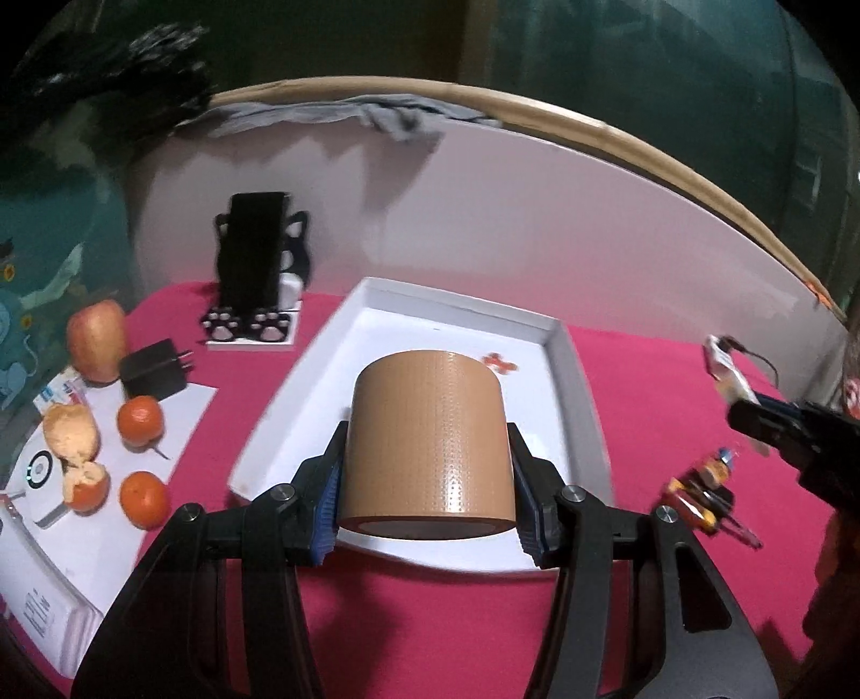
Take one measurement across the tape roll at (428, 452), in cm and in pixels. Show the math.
True span: about 4.5 cm
Opposite edges: (346, 445), (508, 445)
Apparent span = 508 - 346 = 162 px
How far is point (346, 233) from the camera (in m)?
0.38
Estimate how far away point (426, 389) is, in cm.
8.7
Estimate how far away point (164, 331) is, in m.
0.31
